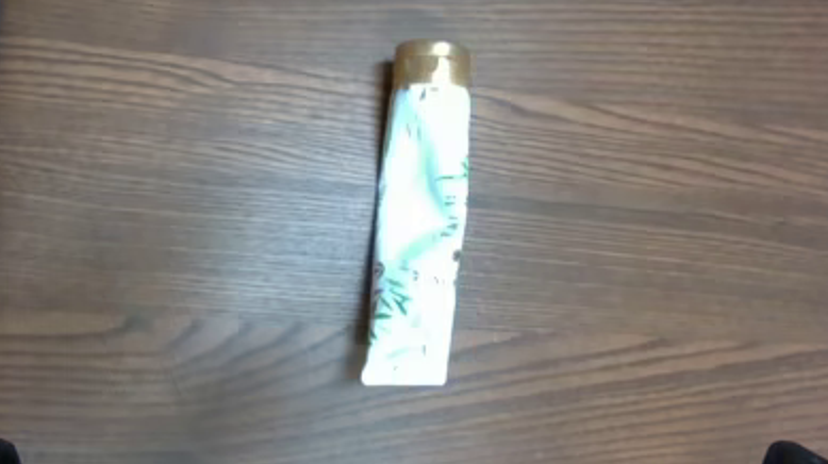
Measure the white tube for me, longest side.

20.7 centimetres.

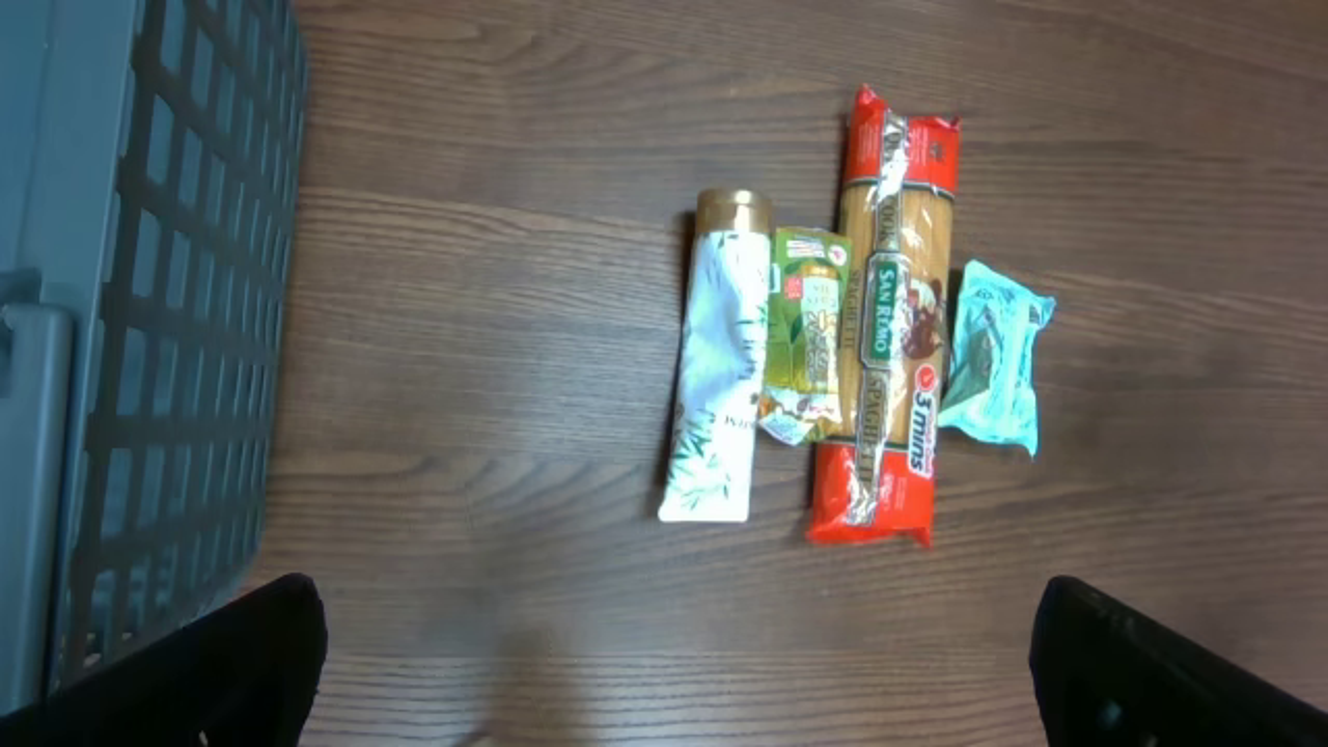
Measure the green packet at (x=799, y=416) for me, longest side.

13.8 centimetres.

